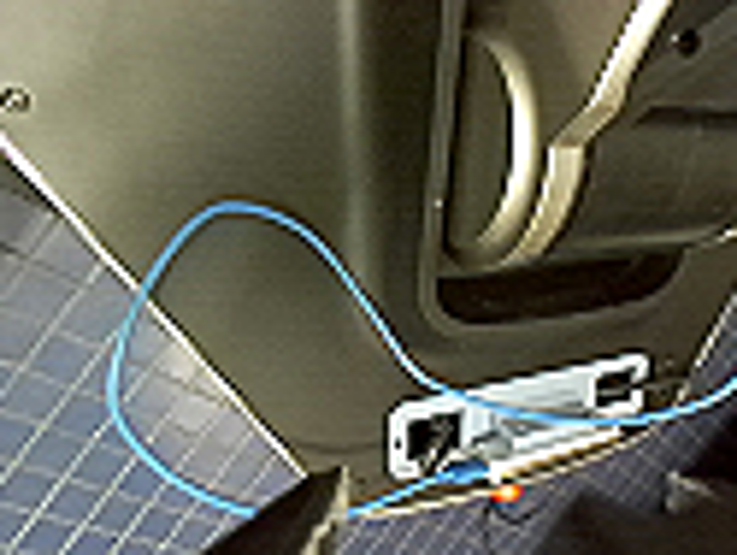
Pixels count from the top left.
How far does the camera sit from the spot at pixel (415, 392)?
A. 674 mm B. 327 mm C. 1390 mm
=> B
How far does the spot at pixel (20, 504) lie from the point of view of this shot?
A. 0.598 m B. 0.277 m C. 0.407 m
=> A
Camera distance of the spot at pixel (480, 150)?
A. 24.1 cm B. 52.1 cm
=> A
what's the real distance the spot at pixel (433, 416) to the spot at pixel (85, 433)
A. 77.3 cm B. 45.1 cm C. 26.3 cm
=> B
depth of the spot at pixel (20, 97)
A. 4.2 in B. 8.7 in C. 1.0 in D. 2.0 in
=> B
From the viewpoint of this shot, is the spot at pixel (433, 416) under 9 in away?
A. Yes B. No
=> B
